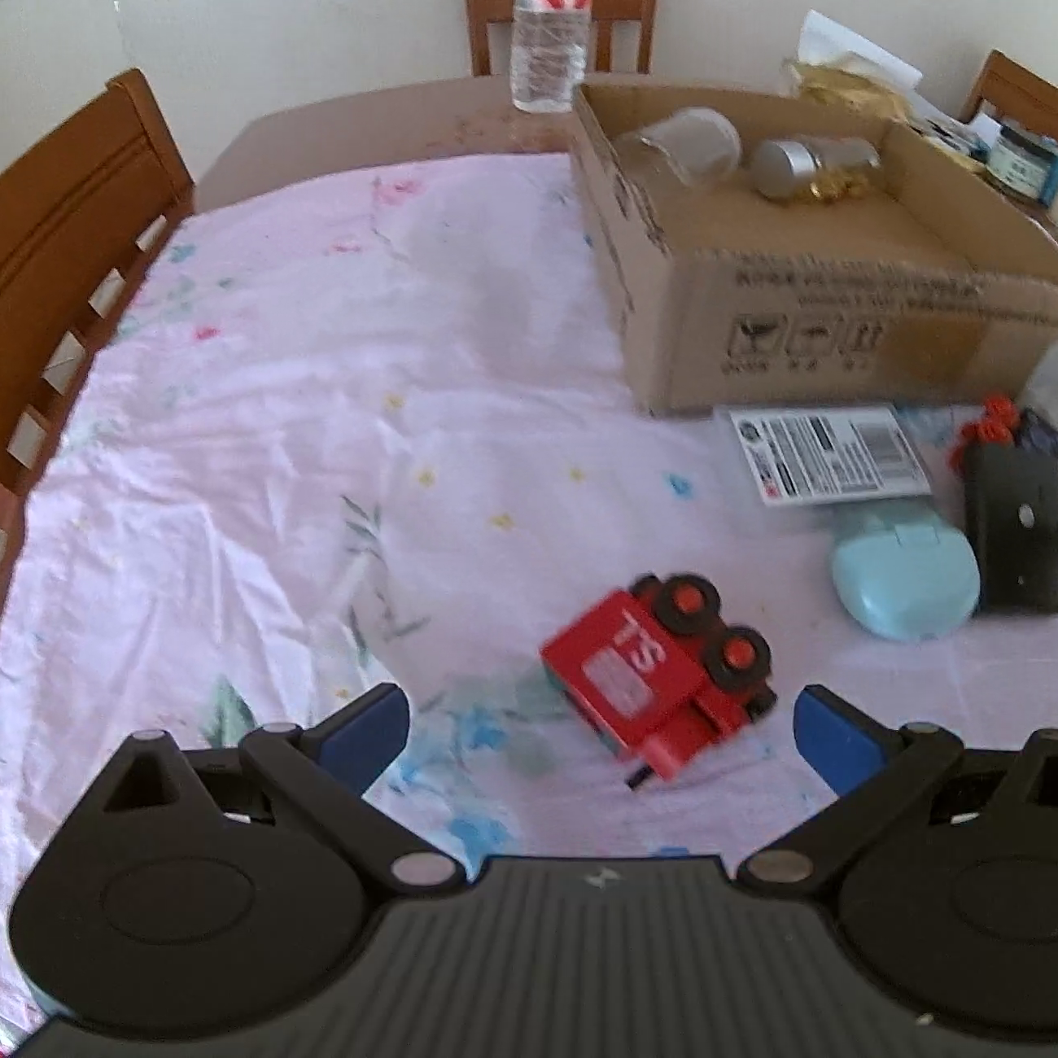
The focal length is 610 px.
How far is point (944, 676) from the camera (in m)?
0.18
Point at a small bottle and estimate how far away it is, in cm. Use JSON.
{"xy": [552, 31], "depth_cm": 36.8}
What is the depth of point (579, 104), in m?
0.27
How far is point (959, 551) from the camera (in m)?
0.19
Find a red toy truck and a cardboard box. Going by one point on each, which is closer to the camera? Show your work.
Red toy truck: pixel (651, 666), depth ~ 15.3 cm
Cardboard box: pixel (932, 291), depth ~ 19.0 cm
Comparison: 15.3 < 19.0
Closer to the camera: red toy truck
